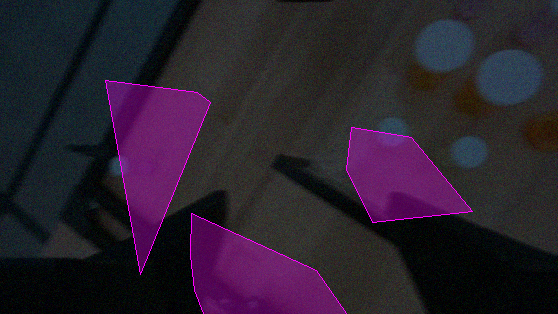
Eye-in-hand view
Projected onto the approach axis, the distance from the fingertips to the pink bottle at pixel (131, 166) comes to 0.26 meters.
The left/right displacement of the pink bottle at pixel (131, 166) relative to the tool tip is 0.22 meters to the left.
